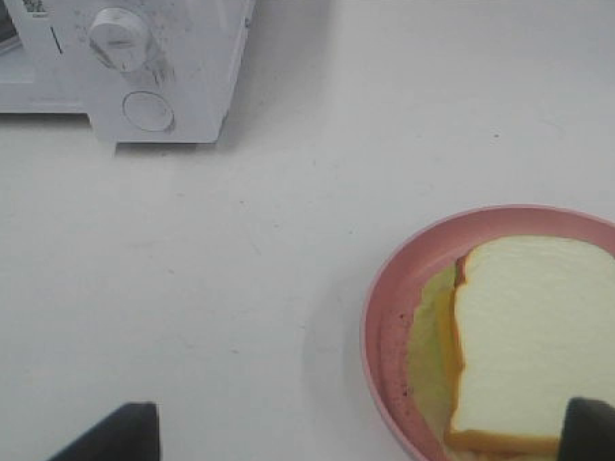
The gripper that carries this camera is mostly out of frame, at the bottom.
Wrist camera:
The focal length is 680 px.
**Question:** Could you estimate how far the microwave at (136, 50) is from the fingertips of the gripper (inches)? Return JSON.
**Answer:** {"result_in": 15.6}

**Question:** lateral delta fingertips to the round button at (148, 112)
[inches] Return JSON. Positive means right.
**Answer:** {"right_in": -5.7}

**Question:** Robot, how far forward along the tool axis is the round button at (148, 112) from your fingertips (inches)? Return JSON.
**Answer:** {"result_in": 16.2}

